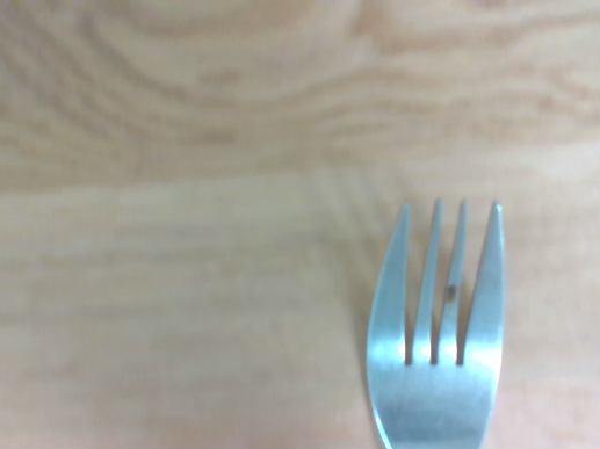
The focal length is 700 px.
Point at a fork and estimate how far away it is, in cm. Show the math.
Position in the image: (433, 395)
Endpoints: (368, 373), (497, 381)
Size in the image = √((497 − 368)² + (381 − 373)²) = 129 px
Physical size ≈ 2.7 cm
Distance = focal length × physical size / size in the image = 700 × 2.7 / 129 = 14.7 cm
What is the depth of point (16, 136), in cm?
15.3
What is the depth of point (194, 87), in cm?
15.3
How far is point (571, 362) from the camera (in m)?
0.152
